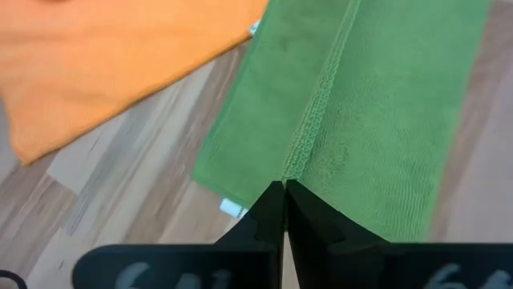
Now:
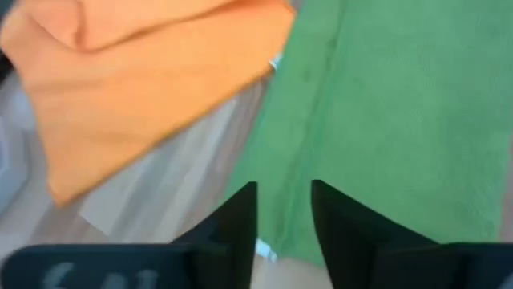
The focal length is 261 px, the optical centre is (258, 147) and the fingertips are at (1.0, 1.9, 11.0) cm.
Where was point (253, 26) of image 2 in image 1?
out of view
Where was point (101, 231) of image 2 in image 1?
[71, 190]
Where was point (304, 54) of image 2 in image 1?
[282, 22]
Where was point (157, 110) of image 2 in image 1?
[129, 70]
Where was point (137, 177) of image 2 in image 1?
[109, 137]
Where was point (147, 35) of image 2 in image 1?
out of view
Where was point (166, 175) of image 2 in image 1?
[138, 137]
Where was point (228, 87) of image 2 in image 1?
[206, 51]
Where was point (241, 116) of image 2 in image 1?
[216, 83]
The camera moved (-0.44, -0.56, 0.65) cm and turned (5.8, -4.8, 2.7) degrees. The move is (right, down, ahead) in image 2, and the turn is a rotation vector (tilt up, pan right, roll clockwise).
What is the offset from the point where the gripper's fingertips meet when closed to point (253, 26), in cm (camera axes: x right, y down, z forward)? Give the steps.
Same point in image 1: out of view, so can't triangulate
Depth by eye ≈ 24.9 cm
Right of the camera = (x − centre x) × depth / focal length = (253 − 258) × 24.9 / 261 = -0.5 cm
Down from the camera = (y − centre y) × depth / focal length = (26 − 147) × 24.9 / 261 = -11.5 cm
Offset = (right, down, depth) − fingertips = (-0.5, -11.5, 24.9) − (1.0, 1.9, 11.0) = (-1.5, -13.4, 13.9) cm
Is that point where the fingertips would close? no
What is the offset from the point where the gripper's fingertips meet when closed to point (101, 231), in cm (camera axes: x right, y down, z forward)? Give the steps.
Same point in image 1: (71, 190)
Lens distortion: small
Without the rotation = (71, 190) rotated by (-5.8, 4.8, -2.7) degrees = (101, 223)
Parallax in y = 223 − 231 = -8 px, too small to triangulate
Depth by eye ≈ 22.7 cm
Right of the camera ≈ -13.9 cm
Down from the camera ≈ 7.4 cm
Offset = (right, down, depth) − fingertips = (-13.9, 7.4, 22.7) − (1.0, 1.9, 11.0) = (-14.9, 5.5, 11.7) cm
Is that point where the fingertips would close? no
